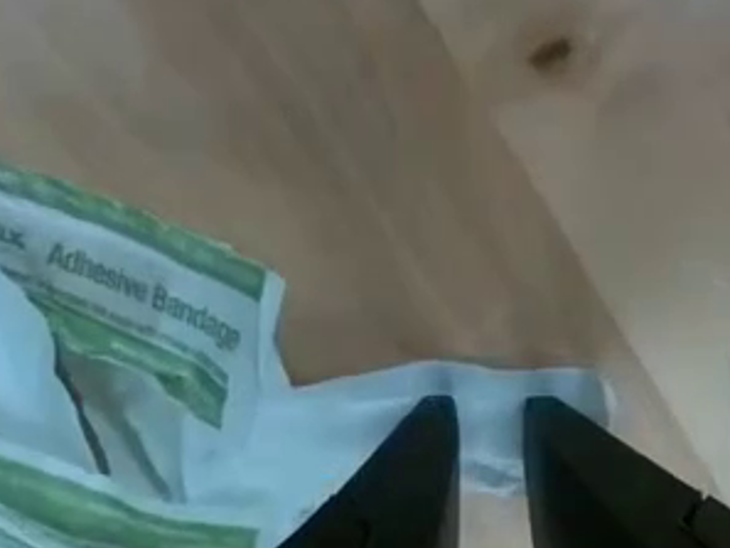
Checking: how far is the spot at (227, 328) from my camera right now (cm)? 10 cm
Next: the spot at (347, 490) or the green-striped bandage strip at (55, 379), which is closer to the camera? The spot at (347, 490)
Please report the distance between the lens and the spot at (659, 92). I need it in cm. 9 cm
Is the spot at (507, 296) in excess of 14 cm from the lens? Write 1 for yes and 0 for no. 0
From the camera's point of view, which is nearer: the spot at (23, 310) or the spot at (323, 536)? The spot at (323, 536)
